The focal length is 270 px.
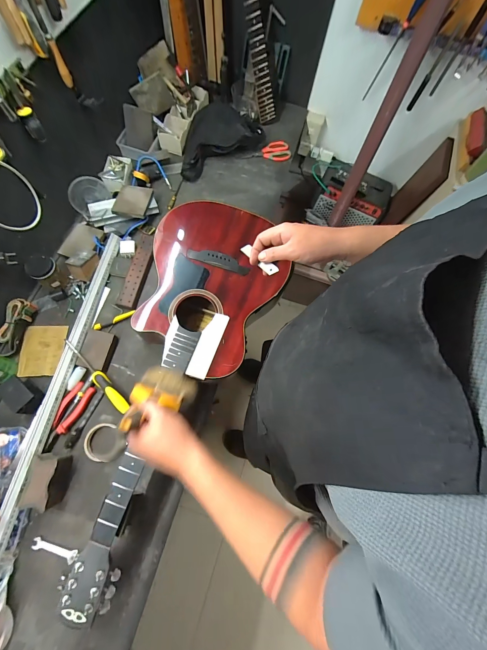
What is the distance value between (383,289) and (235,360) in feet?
1.536

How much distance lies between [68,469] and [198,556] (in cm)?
96.0

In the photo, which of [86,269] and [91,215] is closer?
[86,269]

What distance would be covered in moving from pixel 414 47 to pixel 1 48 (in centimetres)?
102.5

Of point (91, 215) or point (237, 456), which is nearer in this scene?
point (91, 215)

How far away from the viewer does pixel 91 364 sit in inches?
26.49

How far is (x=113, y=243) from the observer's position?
82.1cm

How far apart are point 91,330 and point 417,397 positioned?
2.488 ft

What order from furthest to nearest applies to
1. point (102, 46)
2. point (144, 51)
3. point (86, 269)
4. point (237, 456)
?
point (237, 456)
point (144, 51)
point (102, 46)
point (86, 269)

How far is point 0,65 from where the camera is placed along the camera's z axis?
556 mm

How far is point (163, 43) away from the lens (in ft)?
3.214

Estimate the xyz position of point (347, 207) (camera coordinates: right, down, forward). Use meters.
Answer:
(0.431, -0.481, 1.167)

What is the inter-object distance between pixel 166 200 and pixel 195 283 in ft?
1.341

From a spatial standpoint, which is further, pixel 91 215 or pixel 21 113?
pixel 91 215

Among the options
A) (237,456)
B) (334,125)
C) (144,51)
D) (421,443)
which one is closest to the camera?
(421,443)

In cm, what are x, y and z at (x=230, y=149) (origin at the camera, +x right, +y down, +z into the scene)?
(-4.9, -60.6, 96.8)

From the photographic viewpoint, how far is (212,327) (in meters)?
0.657

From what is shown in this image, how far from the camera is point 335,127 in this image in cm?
110.8

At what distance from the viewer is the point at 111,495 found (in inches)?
20.02

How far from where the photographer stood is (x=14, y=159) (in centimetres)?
62.9

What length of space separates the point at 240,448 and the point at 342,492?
125.4 cm

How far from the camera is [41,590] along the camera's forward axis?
52.6 cm

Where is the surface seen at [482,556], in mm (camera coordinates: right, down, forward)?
(116, 113, 129)
